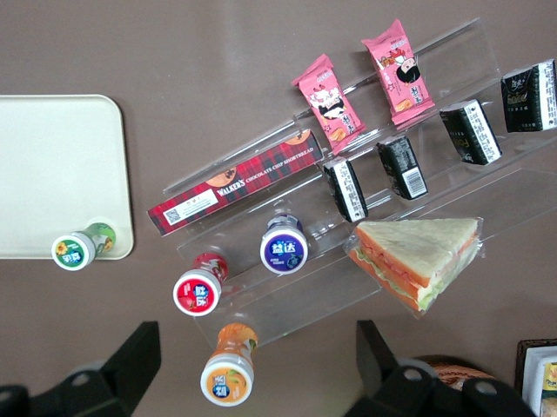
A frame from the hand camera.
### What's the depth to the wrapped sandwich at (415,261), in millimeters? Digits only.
311

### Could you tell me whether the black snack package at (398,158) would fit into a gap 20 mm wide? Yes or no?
No.

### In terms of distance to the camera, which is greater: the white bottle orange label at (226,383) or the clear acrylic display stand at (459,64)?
clear acrylic display stand

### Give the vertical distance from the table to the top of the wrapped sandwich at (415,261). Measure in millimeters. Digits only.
263

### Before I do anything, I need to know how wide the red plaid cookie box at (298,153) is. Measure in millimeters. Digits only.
39

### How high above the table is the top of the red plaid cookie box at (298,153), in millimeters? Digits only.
114

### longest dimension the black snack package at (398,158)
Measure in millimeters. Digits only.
78

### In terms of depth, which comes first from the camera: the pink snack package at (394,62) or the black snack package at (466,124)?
black snack package

